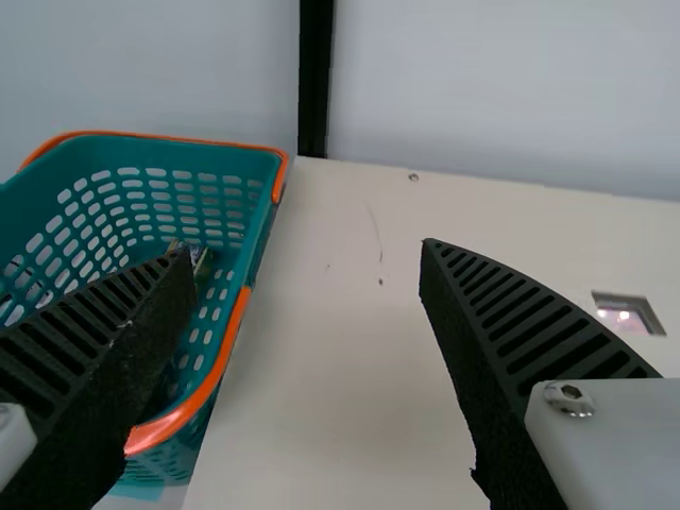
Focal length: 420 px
Operator: In terms of distance to the camera, which is greater: the basket located at (239, 201) or the point at (361, 480)?
Robot: the basket located at (239, 201)
Operator: Find which of the point at (560, 405) and the point at (85, 44) lies farther from the camera.
Robot: The farther one is the point at (85, 44).
Operator: Tell me the distance from the viewpoint to the point at (660, 322). In centimeters, please.
Robot: 43.6 cm from the camera.
Operator: what is distance of the point at (7, 218) to the camera
In centimeters, please.
Robot: 40.4 cm.
Operator: Estimate the camera's range to the point at (392, 170). In centimeters, please.
Robot: 60.5 cm, roughly.
Operator: From the camera, how far is the point at (505, 70), in centimeters?
Robot: I'd estimate 55.8 cm.
Operator: Now find how far the point at (392, 170) is from the basket located at (239, 201). In centimeters, please.
Robot: Somewhere around 22.3 cm.
